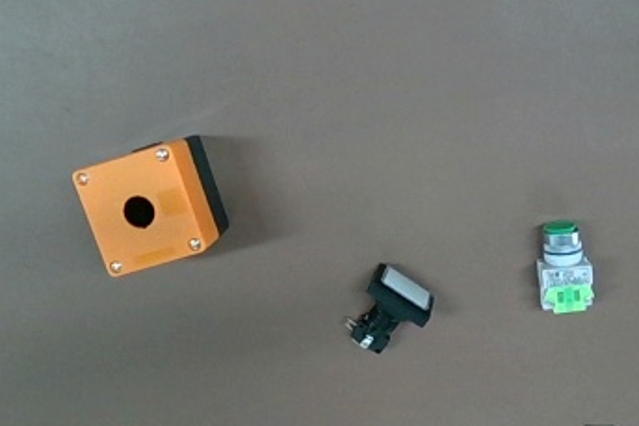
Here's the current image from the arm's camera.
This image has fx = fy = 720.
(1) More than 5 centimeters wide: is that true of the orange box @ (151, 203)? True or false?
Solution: True.
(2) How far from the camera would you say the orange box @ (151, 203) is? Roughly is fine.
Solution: 48 centimeters.
